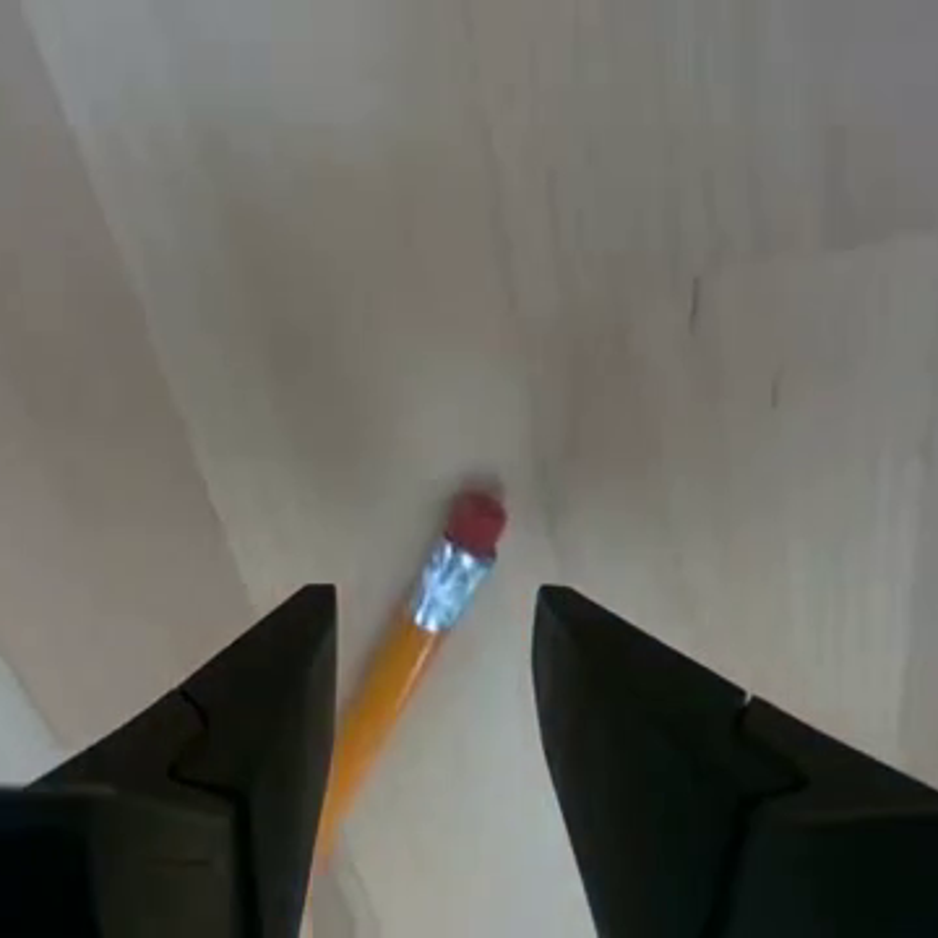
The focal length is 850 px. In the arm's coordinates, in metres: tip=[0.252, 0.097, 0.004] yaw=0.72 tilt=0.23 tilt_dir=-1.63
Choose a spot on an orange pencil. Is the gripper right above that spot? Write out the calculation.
Orange pencil: at (418, 639)
Going straight down, the gripper lands at: (446, 575)
Offset right in the image: about -0.004 m
Offset up in the image: about -0.012 m
Image right, in the arm's axes = (cos(yaw), sin(yaw)) = (cos(0.72), sin(0.72)) = (0.752, 0.659)
Image up, in the arm's axes = (-sin(yaw), cos(yaw)) = (-0.659, 0.752)
Move = offset right * image right + offset up * image up = -0.004 * (0.752, 0.659) + (-0.012) * (-0.659, 0.752) = (0.005, -0.012) m
Goal = tip + move = (0.252, 0.097) + (0.005, -0.012) = (0.257, 0.085) m
Distance to move = sqrt(0.005^2 + (-0.012)^2) = 0.013 m
Lined up (within 0.02 m)? 0.013 < 0.02, so yes
